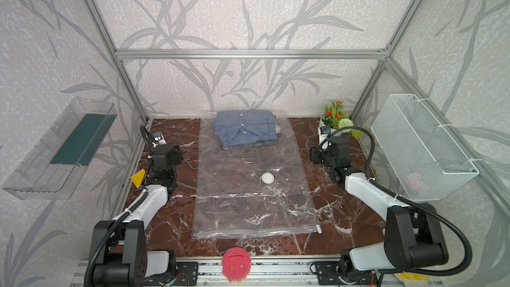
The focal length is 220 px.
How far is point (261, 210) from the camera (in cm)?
88.5
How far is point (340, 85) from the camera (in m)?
1.120
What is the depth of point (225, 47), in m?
0.960
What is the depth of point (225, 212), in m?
0.884
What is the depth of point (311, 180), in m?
0.987
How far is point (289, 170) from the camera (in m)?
1.005
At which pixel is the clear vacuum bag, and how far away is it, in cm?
(250, 182), 98.0 cm
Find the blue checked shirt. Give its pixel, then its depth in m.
(233, 128), 1.119 m
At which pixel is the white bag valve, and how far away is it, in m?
(267, 177), 0.975 m
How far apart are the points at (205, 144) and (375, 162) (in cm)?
85.7
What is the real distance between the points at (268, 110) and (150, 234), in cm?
81.3
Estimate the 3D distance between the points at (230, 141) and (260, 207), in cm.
34.4
